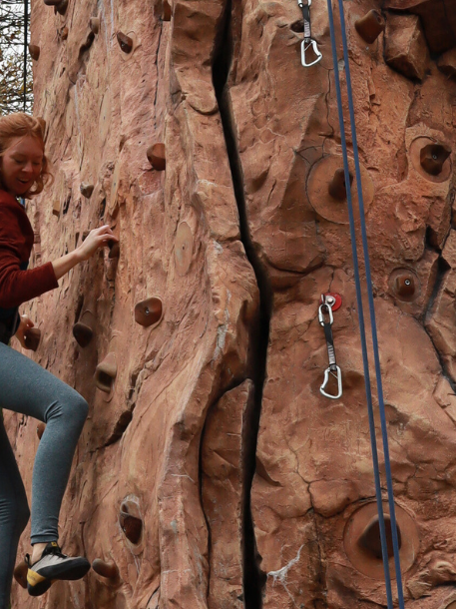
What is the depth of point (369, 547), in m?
3.914
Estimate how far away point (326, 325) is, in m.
4.098
